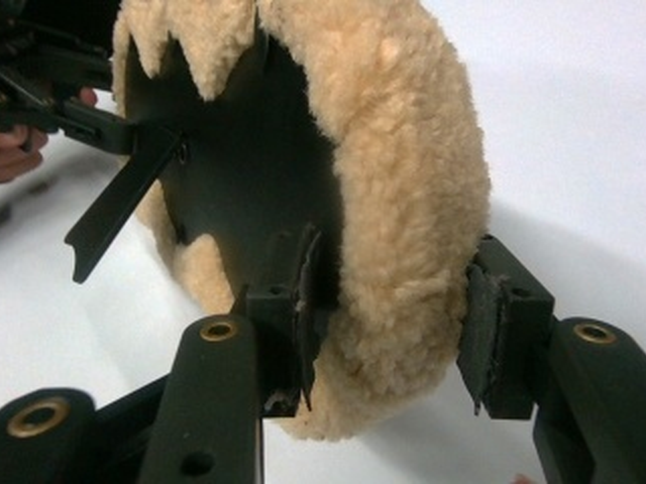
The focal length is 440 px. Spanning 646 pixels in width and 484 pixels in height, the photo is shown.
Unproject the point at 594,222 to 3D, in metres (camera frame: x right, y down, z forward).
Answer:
(0.122, -0.009, 0.193)

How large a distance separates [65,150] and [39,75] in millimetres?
117

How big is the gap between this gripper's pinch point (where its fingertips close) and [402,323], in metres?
0.027

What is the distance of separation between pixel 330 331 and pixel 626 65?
10.37 inches

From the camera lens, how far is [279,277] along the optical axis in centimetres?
8.0

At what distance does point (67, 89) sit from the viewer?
0.304 m

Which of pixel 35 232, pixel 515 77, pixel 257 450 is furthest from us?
pixel 35 232

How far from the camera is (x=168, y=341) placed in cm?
22.6

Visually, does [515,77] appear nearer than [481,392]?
No

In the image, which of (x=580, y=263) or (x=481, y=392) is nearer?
(x=481, y=392)

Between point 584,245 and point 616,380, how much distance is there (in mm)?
153

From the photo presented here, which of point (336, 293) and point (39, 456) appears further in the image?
point (336, 293)

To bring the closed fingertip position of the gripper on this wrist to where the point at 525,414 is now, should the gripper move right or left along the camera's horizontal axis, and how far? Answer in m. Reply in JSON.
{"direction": "right", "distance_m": 0.024}

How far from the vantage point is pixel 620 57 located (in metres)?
0.256

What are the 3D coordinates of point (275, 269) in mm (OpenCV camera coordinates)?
(-9, 5, 83)

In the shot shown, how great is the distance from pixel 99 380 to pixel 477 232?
209 millimetres

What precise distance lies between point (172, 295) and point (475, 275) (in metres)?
0.197

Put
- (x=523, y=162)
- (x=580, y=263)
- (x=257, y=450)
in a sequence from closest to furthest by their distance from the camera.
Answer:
(x=257, y=450)
(x=580, y=263)
(x=523, y=162)

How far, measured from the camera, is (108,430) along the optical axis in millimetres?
62

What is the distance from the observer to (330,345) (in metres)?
0.099

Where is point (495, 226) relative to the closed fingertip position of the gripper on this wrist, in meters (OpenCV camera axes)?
(0.071, -0.014, 0.096)

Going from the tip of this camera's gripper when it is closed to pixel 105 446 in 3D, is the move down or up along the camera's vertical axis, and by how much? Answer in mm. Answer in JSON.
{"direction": "down", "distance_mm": 22}

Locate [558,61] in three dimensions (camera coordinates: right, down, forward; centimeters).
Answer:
(14.9, -11.4, 27.1)

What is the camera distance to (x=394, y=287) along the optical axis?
8.6cm

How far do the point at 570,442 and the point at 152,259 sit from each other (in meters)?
0.249

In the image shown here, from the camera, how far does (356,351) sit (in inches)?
3.67

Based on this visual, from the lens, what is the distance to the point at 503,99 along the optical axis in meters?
0.264
